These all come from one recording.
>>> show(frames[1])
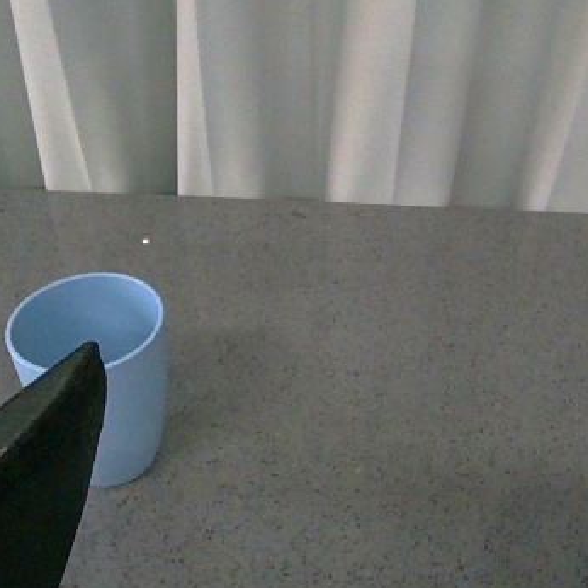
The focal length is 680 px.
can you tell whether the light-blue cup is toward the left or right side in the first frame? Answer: left
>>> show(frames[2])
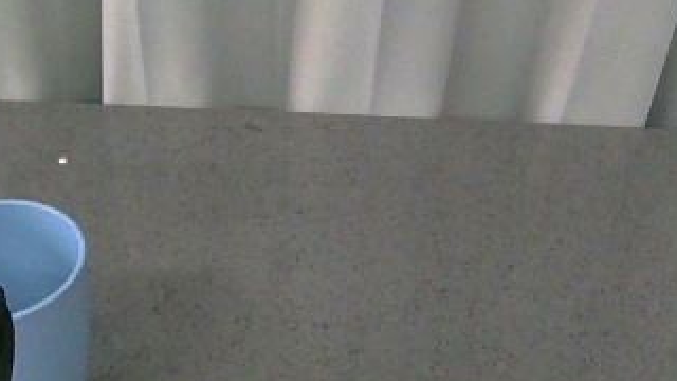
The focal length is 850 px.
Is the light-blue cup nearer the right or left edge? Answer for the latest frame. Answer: left
